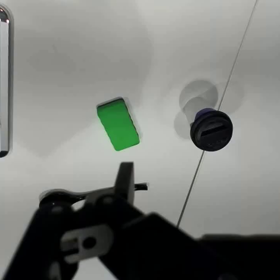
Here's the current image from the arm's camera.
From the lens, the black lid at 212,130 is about 0.50 m away.
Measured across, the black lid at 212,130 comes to 0.08 m.
